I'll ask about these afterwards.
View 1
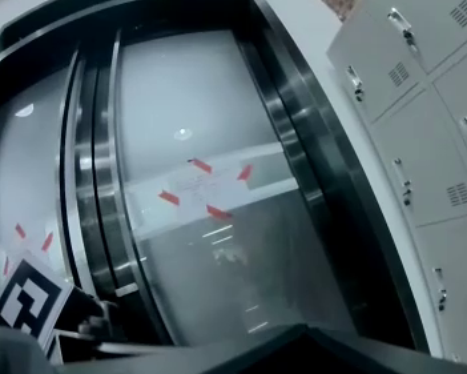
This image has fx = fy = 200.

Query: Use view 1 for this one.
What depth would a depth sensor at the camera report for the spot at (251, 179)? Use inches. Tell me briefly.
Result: Estimated at 34.4 inches.
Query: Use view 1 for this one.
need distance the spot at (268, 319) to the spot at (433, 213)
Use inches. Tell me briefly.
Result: About 29.0 inches apart.
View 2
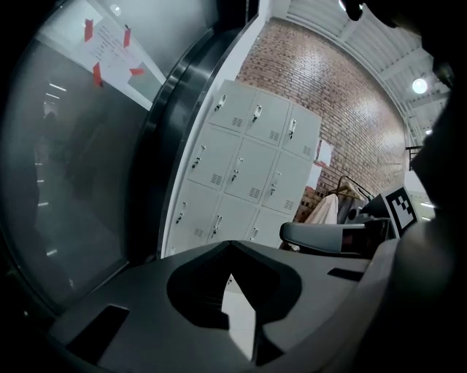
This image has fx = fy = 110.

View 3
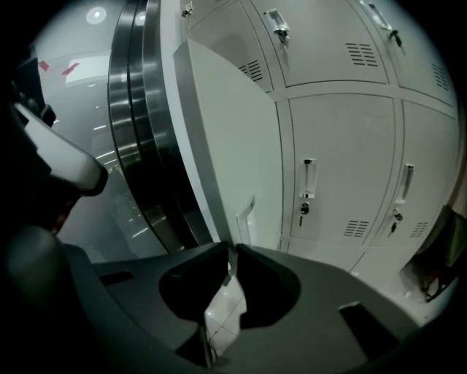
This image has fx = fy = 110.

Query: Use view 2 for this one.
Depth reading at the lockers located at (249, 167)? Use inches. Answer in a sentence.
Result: The camera is 30.7 inches from the lockers located at (249, 167).
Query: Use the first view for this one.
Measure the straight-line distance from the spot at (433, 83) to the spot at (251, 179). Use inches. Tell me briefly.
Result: Close to 29.6 inches.
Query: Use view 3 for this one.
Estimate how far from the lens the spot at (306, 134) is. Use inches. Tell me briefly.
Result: Depth: 8.5 inches.
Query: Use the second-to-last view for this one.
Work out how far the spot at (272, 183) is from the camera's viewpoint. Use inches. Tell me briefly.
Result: Roughly 31.0 inches.
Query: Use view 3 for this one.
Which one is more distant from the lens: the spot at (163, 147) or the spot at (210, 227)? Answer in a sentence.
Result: The spot at (210, 227) sits farther back.
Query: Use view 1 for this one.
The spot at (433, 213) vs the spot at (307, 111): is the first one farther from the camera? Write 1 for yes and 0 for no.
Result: 0
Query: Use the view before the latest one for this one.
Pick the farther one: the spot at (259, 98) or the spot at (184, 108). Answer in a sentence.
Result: The farther one is the spot at (259, 98).
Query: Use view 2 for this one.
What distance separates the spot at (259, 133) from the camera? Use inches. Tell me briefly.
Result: Depth: 30.1 inches.
